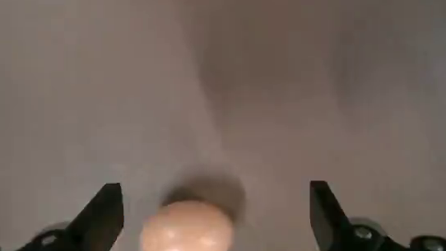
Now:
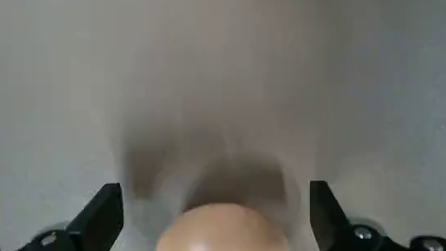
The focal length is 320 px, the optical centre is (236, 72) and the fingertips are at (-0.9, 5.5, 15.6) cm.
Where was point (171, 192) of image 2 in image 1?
[152, 190]
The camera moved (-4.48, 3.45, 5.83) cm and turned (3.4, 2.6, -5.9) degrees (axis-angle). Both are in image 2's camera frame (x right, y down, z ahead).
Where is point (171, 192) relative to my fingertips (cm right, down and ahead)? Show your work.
In image 1: (152, 190)
Lens distortion: small
Without the rotation = (152, 190) rotated by (-3.4, -2.6, 5.9) degrees = (121, 203)
Parallax in x = 121 - 171 = -50 px
Pixels from centre = 121 - 236 = -115 px
Depth = (focal length * move right - pixels from centre * move ahead) / parallax = (320 * (-4.48) - (-115) * 5.83) / (-50) = (-1433.6 - (-670.45)) / (-50) = -763.15 / (-50) = 15.3 cm
Right of the camera = (x - centre x) * depth / focal length = (171 - 236) * 15.3 / 320 = -3.1 cm
Down from the camera = (y - centre y) * depth / focal length = (192 - 72) * 15.3 / 320 = 5.7 cm
Offset = (right, down, depth) - fingertips = (-3.1, 5.7, 15.3) - (-0.9, 5.5, 15.6) = (-2.2, 0.2, -0.3) cm
If I closed now, would that point be between the fingertips? maybe
